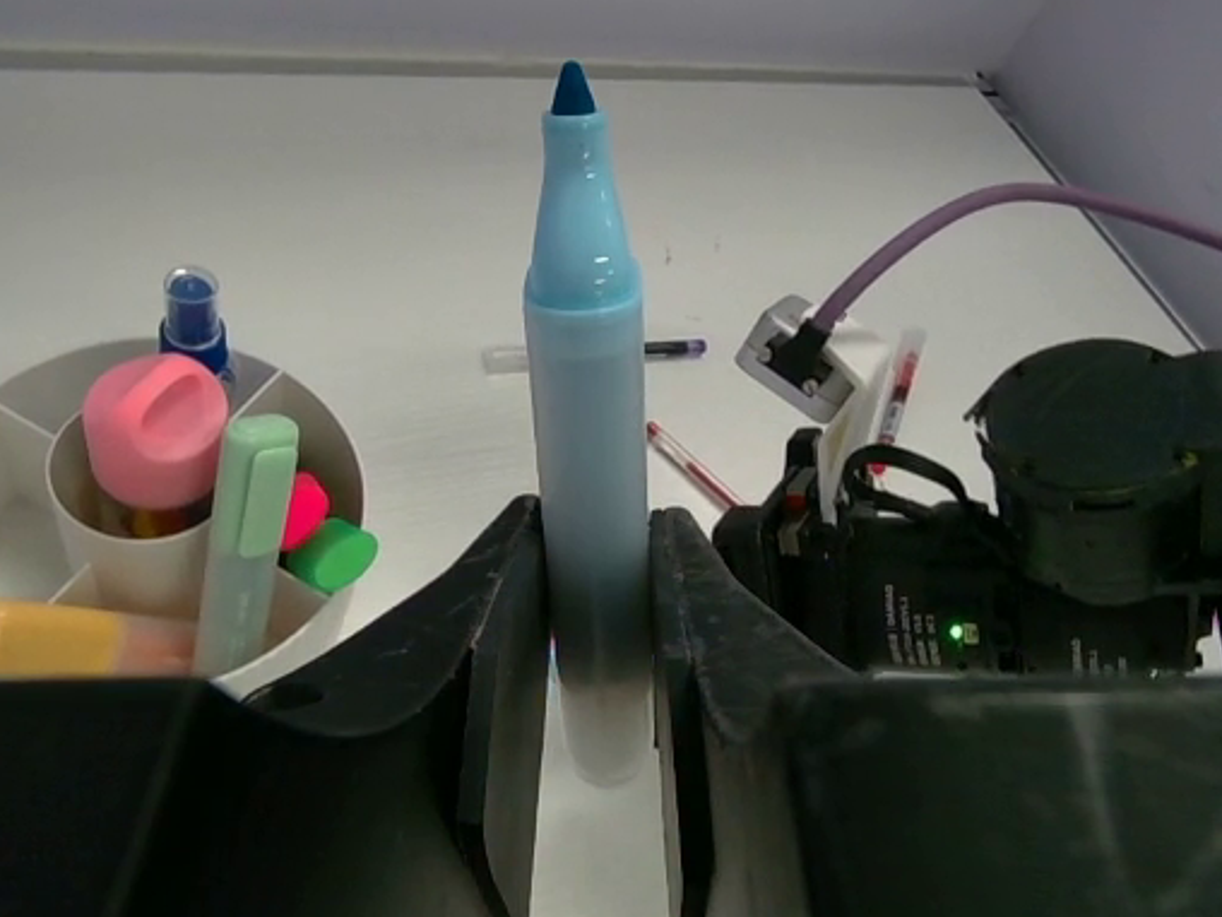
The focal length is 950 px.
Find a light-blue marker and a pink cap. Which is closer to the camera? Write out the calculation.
Light-blue marker: pixel (580, 282), depth ≈ 11.0 cm
Pink cap: pixel (155, 415), depth ≈ 28.2 cm
Compare the depths: 11.0 < 28.2
Closer to the camera: light-blue marker
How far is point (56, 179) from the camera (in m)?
0.509
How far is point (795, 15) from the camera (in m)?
0.826
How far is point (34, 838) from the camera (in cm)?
3.2
